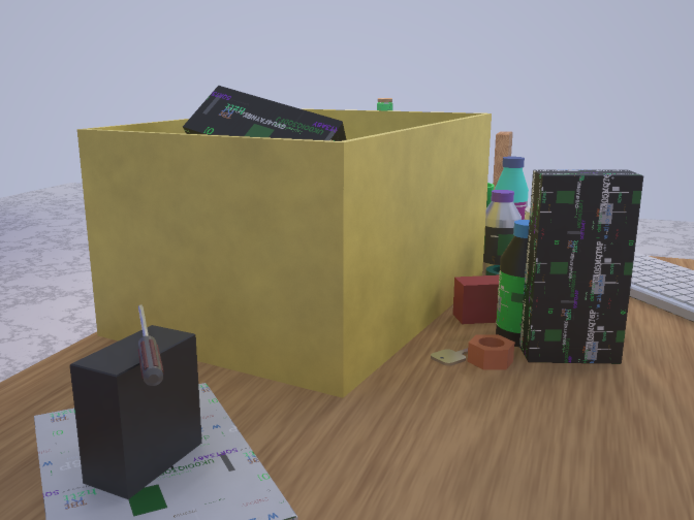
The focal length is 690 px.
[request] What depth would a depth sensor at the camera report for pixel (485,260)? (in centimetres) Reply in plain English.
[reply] It's 96.2 centimetres away.
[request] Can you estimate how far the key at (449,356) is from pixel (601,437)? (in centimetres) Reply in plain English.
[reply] Straight line: 17.5 centimetres.
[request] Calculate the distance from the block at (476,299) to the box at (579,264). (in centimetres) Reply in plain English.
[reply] Around 14.7 centimetres, point to point.
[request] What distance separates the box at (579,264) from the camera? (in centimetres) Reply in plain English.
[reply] Estimated at 64.7 centimetres.
